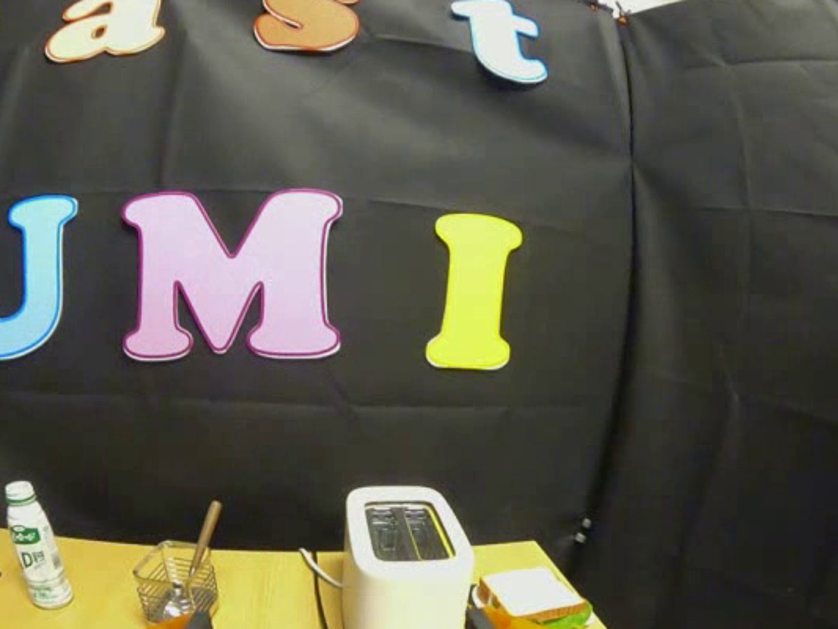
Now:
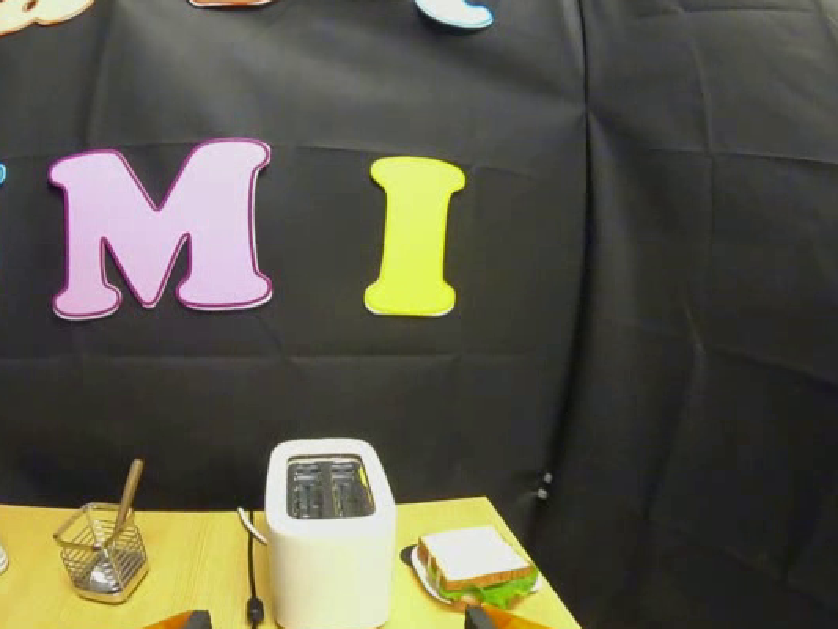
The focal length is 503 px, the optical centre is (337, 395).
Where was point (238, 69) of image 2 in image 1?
[309, 118]
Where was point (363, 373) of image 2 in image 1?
[422, 423]
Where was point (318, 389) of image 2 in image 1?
[379, 437]
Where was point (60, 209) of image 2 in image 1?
[134, 250]
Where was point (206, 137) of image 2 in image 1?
[280, 186]
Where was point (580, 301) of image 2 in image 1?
[624, 353]
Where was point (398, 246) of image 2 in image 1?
[459, 301]
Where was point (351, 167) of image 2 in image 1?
[416, 222]
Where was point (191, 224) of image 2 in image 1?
[264, 273]
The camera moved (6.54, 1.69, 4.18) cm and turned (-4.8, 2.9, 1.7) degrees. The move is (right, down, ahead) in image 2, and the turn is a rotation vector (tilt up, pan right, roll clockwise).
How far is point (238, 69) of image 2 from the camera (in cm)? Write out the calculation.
Same point in image 1: (309, 118)
Lens distortion: too large to triangulate
Depth by eye: about 68.1 cm
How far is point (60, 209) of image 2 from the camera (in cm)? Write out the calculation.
Same point in image 1: (134, 250)
Lens distortion: too large to triangulate
Depth by eye: about 70.0 cm
